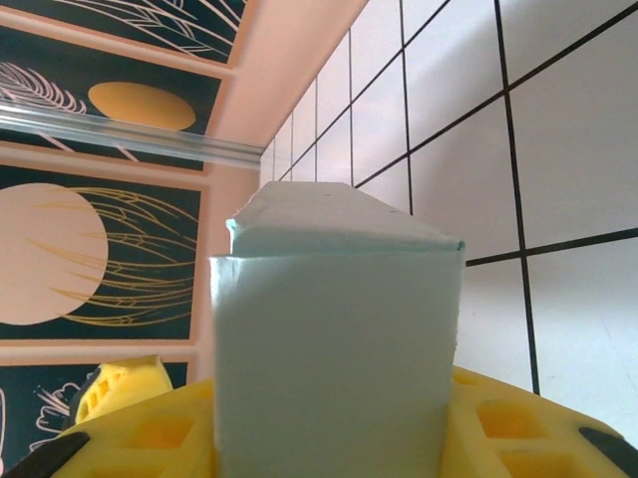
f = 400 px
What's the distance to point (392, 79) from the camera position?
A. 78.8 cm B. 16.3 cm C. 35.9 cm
C
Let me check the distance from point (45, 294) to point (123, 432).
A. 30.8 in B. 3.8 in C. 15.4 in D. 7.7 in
A
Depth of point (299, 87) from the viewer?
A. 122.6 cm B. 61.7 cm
B
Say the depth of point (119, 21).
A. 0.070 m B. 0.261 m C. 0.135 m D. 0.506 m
D
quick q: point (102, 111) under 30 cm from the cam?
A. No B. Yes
A
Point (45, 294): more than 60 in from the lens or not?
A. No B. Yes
A
